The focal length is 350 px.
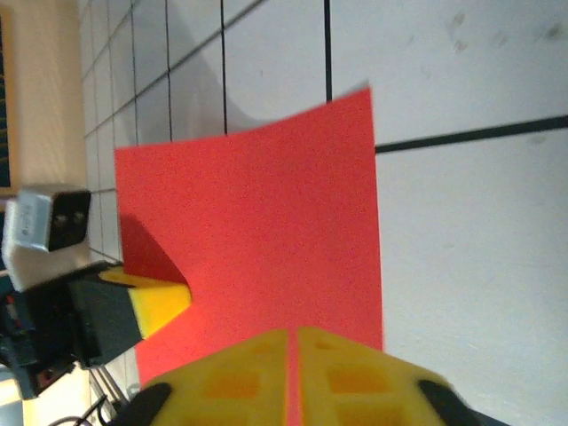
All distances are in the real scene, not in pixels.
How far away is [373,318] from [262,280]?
8.3cm

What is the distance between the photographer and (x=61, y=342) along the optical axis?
225mm

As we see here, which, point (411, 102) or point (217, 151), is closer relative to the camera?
point (411, 102)

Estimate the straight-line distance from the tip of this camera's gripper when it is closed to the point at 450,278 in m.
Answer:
0.071

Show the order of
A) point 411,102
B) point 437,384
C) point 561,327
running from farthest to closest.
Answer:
1. point 411,102
2. point 561,327
3. point 437,384

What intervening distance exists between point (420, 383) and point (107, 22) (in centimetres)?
57.3

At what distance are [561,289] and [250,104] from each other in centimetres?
18.4

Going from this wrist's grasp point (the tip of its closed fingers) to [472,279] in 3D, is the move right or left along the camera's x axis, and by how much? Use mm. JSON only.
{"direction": "right", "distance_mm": 65}

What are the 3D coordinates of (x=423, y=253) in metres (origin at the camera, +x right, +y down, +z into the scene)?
(0.055, 0.014, 0.138)

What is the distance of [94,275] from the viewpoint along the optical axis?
0.777ft

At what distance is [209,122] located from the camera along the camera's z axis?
0.874 ft

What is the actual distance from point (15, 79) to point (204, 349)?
2.217 feet

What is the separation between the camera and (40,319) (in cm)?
21.2

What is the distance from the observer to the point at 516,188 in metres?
0.112

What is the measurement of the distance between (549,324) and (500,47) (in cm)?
8.9

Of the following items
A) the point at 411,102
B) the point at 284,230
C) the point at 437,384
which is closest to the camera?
the point at 437,384

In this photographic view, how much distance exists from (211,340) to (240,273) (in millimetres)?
52

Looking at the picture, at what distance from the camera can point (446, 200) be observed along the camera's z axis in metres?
0.130

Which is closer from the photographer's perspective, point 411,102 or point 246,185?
point 411,102

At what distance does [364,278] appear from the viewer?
16.1 centimetres

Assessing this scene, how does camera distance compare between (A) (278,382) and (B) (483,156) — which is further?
(B) (483,156)

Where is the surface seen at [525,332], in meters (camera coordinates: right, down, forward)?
(0.078, 0.037, 0.112)

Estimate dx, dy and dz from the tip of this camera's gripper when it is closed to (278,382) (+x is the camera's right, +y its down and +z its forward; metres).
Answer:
(-0.003, -0.004, -0.029)

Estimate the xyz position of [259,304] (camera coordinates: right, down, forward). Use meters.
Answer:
(-0.015, 0.056, 0.223)

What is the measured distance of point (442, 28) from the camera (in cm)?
12.7

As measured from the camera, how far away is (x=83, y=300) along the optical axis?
22.8 centimetres

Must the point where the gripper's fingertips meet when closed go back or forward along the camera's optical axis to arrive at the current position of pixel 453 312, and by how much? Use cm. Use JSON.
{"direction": "forward", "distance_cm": 3.7}
